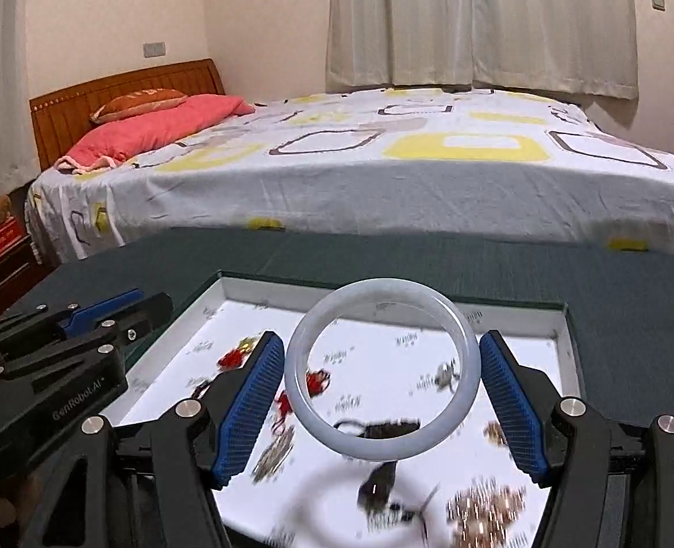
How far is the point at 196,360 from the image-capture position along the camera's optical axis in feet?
0.97

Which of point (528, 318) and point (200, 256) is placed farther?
point (200, 256)

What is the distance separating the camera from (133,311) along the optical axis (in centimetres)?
15.7

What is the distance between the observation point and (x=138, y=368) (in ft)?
0.86

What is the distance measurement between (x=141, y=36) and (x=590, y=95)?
246.1 centimetres

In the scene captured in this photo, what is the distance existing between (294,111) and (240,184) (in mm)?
840

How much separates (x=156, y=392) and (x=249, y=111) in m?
1.62

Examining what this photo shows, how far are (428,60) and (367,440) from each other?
71.51 inches

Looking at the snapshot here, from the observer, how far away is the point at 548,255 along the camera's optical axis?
0.38 meters

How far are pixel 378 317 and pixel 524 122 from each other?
68.6 centimetres

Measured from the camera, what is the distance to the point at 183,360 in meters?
0.30

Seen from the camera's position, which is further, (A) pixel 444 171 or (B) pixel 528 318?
(A) pixel 444 171

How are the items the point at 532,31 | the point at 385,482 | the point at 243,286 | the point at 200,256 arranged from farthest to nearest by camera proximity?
the point at 532,31, the point at 200,256, the point at 243,286, the point at 385,482

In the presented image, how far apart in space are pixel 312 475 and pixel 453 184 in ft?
1.31

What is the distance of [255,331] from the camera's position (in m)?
0.32

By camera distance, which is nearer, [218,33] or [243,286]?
[243,286]

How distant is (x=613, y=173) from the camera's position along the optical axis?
0.36 m

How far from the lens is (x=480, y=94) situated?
1372mm

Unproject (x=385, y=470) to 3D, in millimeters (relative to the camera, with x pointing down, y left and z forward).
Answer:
(117, -25, 186)

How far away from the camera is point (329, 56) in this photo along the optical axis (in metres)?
1.68

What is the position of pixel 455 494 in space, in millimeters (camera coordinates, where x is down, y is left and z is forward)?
(128, -63, 167)

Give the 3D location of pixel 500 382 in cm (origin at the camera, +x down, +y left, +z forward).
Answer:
(3.1, -4.5, 8.9)

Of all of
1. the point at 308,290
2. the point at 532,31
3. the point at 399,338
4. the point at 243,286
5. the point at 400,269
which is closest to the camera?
the point at 399,338
